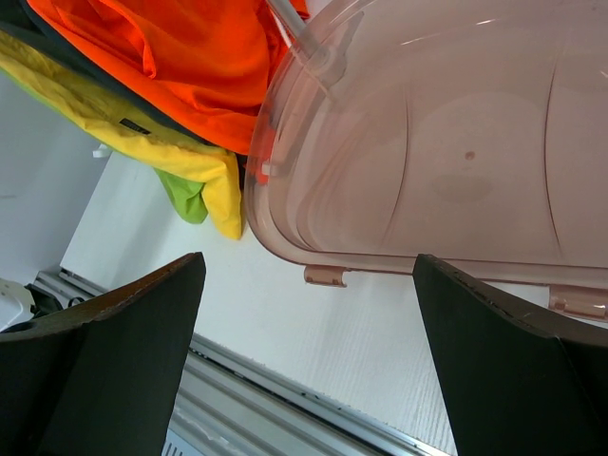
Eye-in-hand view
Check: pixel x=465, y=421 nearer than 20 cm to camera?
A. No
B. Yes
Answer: B.
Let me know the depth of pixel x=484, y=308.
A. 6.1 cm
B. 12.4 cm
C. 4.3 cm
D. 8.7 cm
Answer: D.
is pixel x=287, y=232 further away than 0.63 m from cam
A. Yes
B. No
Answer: B.
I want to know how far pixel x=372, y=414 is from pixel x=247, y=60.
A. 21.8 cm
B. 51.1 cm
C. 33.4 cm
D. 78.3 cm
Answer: B.
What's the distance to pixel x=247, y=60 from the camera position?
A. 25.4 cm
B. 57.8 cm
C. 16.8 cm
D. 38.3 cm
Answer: B.
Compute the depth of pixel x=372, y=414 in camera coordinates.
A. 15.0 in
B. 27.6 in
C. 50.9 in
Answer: A.
